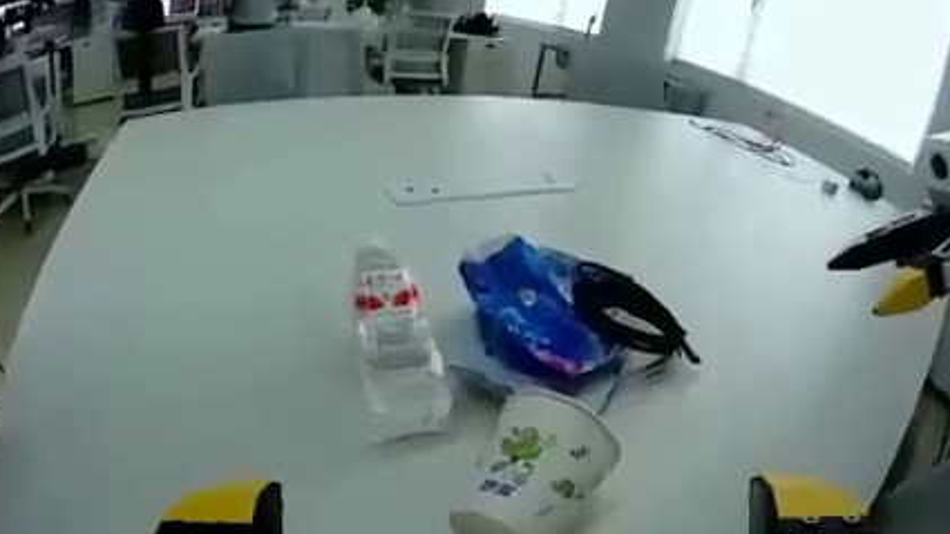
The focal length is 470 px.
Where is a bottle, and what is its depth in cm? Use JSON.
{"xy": [392, 338], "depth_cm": 28.9}
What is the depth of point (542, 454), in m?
0.22
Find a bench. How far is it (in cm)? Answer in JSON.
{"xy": [213, 240], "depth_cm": 42.3}
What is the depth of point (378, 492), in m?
0.25
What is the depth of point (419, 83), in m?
3.20
